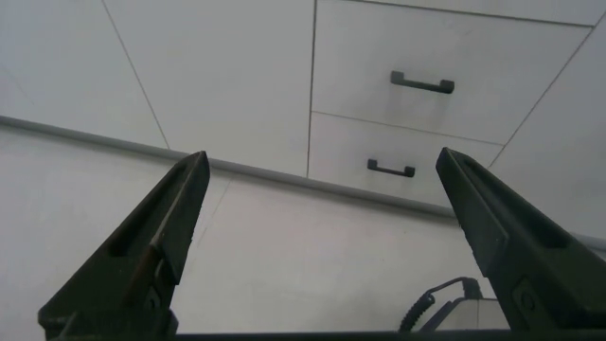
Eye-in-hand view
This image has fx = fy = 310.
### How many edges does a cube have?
Twelve

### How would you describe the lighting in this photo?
Dim and greyish

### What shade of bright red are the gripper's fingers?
They aren't red; they're black.

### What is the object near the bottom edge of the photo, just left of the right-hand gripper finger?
It is a pale object with a dark, curved, handle-like part, cut off by the edge of the view.

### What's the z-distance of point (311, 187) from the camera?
87.9 cm

